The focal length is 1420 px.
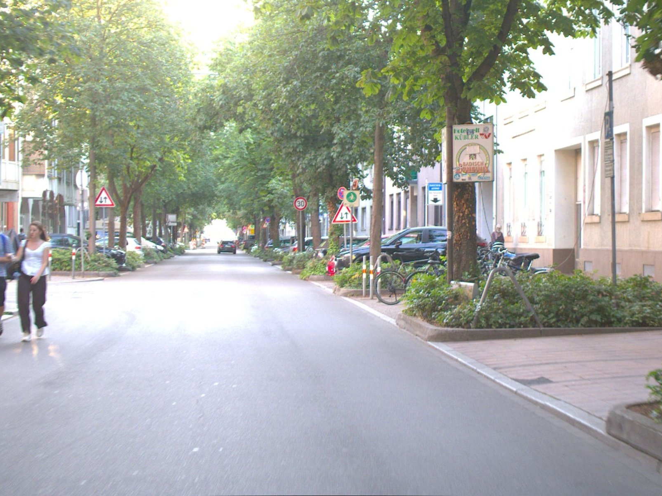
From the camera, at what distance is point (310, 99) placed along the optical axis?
32448 millimetres

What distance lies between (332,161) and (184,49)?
8956mm

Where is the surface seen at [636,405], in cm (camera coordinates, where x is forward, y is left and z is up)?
(1240, -266, -136)

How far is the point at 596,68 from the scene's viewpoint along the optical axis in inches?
1476

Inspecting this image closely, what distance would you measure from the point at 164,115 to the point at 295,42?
1719 centimetres

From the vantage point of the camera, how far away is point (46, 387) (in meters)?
14.0

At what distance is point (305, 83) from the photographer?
104ft

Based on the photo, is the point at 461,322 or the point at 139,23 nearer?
the point at 461,322

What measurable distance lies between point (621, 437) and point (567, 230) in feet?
102

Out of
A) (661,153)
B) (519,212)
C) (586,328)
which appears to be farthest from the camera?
(519,212)

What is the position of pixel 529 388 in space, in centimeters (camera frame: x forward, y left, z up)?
(1435, -201, -141)

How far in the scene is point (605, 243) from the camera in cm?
3651

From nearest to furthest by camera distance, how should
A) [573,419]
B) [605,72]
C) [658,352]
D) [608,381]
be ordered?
[573,419] < [608,381] < [658,352] < [605,72]

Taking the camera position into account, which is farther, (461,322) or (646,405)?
(461,322)

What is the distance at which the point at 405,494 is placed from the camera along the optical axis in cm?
841

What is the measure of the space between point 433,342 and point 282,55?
15.1 m

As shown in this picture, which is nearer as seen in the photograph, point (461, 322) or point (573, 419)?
point (573, 419)

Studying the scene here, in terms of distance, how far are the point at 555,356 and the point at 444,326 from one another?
4322 mm

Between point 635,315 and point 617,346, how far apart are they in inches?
88.1

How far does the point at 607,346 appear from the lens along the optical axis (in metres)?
18.1

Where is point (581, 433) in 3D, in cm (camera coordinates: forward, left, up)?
(1139, -200, -148)

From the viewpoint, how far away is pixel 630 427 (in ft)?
33.5

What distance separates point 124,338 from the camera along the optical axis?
67.0 ft
